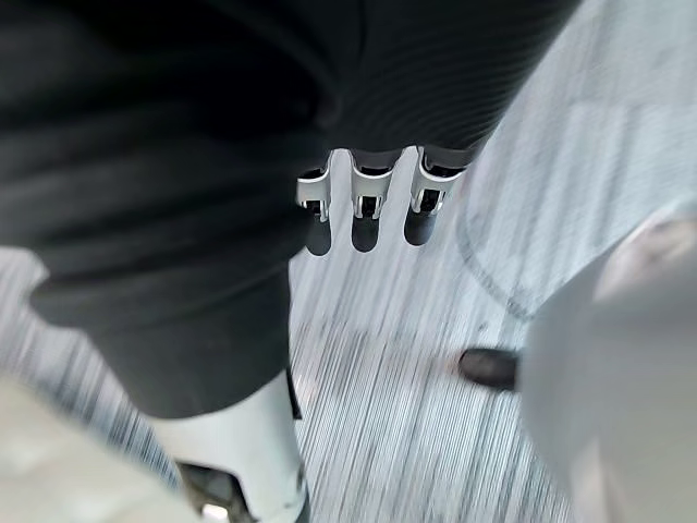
Along the viewing direction, how far away is the point at (x=584, y=230) in centimetres?
About 50.4cm.
Distance from camera: which is greater, the point at (x=533, y=245) or the point at (x=650, y=251)?
The point at (x=533, y=245).
Distance of the point at (x=526, y=57) from the lens in centimetres?
About 7.0cm.
